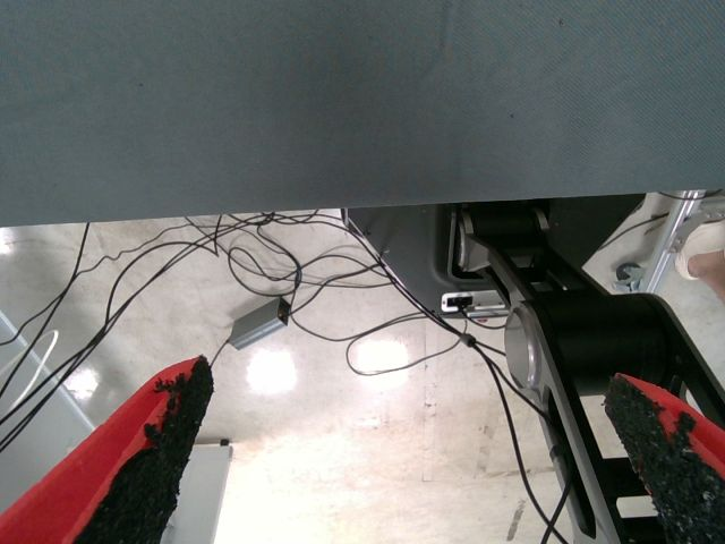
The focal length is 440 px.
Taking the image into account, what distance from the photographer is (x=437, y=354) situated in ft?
5.182

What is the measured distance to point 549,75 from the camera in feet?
0.602

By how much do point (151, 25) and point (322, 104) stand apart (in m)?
0.070

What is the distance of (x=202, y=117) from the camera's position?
0.188 meters

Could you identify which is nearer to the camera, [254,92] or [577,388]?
[254,92]

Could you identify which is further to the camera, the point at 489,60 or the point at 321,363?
the point at 321,363

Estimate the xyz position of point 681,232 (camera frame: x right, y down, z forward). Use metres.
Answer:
(0.859, -0.120, 1.203)

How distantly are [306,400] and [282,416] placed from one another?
6.08 inches

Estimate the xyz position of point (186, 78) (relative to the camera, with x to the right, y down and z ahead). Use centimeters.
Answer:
(-7.5, -8.0, 17.8)

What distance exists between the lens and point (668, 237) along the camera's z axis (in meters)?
1.209

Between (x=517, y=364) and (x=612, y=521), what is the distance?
0.749 feet

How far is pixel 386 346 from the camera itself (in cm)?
154.3

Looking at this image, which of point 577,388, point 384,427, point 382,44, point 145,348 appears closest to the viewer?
point 382,44

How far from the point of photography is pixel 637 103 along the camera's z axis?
0.632ft

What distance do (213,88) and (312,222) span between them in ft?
3.413

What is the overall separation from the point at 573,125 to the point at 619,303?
1.310 feet

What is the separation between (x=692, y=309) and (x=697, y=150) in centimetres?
159.0

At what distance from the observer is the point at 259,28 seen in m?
0.168

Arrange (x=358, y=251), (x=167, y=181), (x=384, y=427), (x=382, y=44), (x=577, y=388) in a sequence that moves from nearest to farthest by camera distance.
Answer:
1. (x=382, y=44)
2. (x=167, y=181)
3. (x=577, y=388)
4. (x=358, y=251)
5. (x=384, y=427)

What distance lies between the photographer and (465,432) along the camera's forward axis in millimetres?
1912

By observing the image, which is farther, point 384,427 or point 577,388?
point 384,427

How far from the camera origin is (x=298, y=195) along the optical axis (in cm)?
21.4

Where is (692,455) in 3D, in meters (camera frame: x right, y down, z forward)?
(0.053, 0.029, 0.071)
